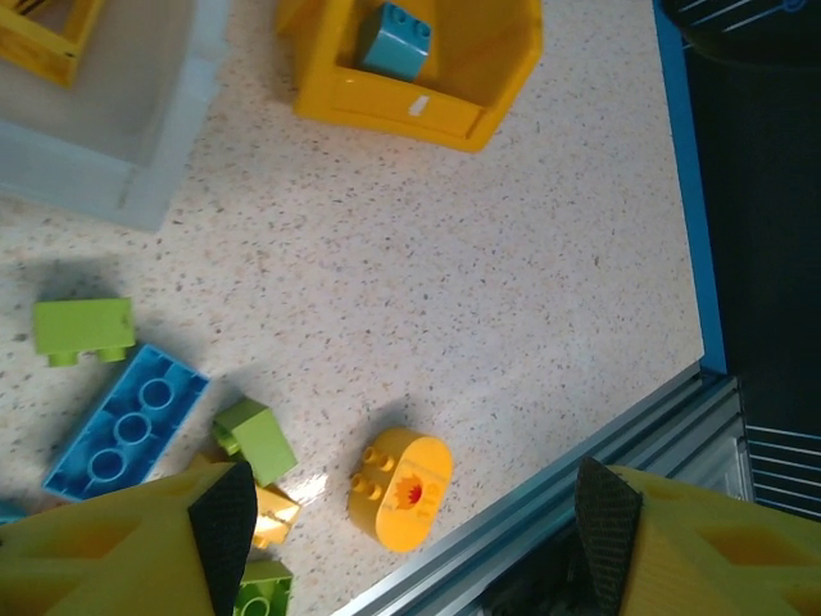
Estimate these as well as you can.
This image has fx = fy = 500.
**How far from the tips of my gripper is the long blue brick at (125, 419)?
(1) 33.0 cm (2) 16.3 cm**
2

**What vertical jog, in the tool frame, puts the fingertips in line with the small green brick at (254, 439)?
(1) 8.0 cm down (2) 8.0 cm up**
1

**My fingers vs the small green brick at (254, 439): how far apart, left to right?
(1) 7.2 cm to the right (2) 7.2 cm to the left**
2

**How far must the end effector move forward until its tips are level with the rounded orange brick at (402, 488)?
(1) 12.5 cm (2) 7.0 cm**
1

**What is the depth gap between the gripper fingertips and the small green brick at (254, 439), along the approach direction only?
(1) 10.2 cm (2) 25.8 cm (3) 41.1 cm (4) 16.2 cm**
1

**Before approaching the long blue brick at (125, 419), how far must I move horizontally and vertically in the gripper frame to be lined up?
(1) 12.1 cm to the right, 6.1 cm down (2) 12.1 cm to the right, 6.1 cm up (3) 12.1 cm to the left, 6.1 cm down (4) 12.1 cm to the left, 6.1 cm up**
3

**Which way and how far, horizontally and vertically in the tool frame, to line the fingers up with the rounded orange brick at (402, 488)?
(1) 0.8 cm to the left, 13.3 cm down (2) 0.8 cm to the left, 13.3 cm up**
1

